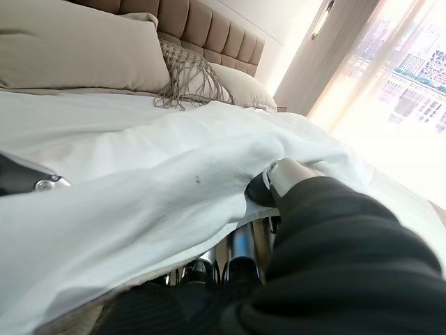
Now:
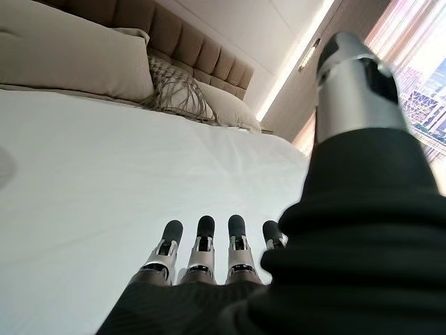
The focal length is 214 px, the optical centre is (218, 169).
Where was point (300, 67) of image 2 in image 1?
[313, 34]
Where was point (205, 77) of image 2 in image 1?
[215, 57]
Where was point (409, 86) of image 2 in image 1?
[431, 45]
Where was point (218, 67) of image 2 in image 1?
[228, 44]
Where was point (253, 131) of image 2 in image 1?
[269, 110]
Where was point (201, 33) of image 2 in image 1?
[209, 9]
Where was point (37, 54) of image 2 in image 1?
[56, 54]
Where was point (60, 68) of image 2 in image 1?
[80, 65]
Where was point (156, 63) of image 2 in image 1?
[168, 49]
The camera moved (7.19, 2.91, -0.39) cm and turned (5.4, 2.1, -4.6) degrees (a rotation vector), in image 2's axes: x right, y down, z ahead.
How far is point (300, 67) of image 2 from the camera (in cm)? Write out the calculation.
Match in image 1: (313, 34)
Lens distortion: small
With the camera's turn undone = (313, 34) rotated by (-5.4, -2.1, 4.6) degrees = (308, 70)
Shift in x = 308 − 300 = 8 px, too small to triangulate
Estimated depth ≈ 210.4 cm
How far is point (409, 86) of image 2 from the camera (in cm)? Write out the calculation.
Match in image 1: (431, 45)
Lens distortion: small
With the camera's turn undone = (431, 45) rotated by (-5.4, -2.1, 4.6) degrees = (415, 90)
Shift in x = 415 − 409 = 6 px, too small to triangulate
Estimated depth ≈ 182.1 cm
